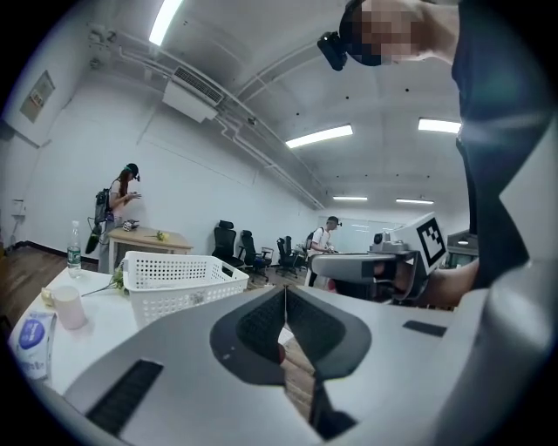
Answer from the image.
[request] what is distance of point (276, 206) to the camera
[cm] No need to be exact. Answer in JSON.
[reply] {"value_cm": 406}
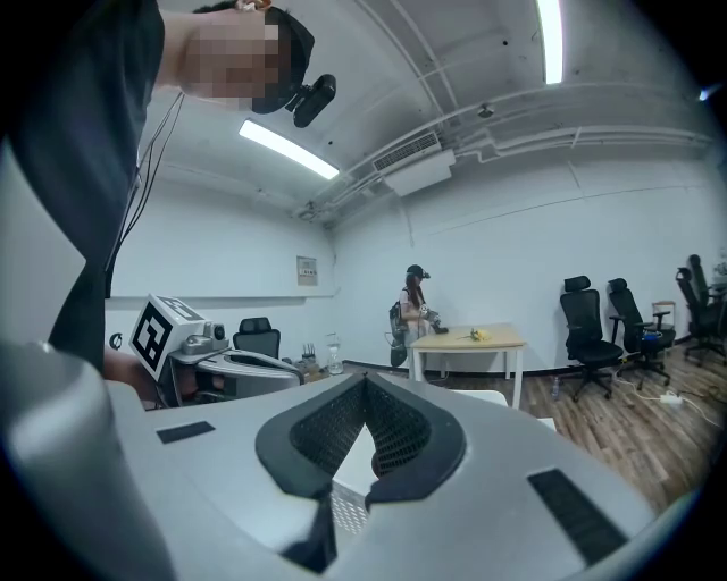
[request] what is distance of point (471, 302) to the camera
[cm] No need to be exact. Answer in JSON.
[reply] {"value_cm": 208}
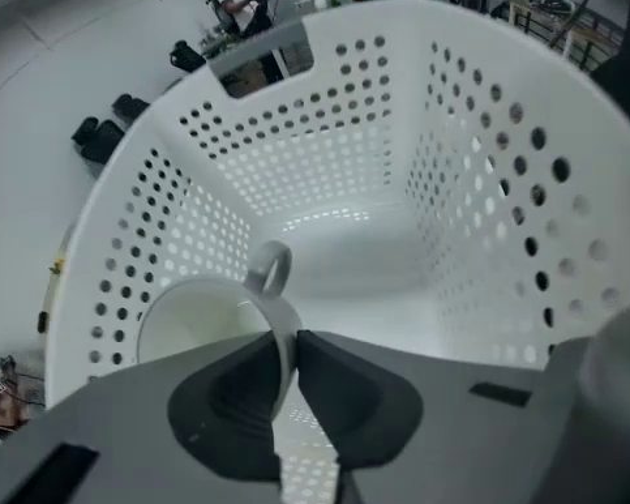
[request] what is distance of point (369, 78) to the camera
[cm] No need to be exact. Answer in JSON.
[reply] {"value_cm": 13}
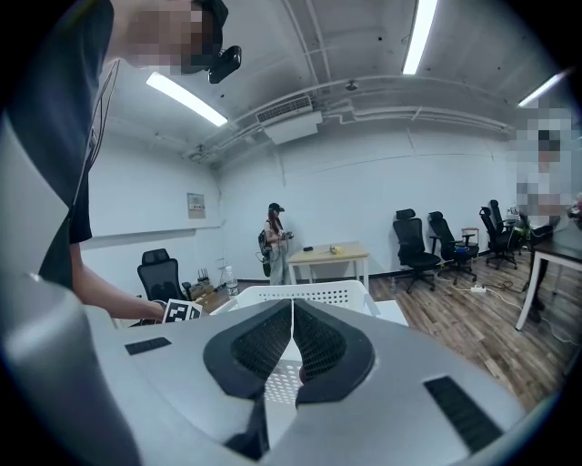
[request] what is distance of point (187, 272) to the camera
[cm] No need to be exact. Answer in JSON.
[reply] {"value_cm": 231}
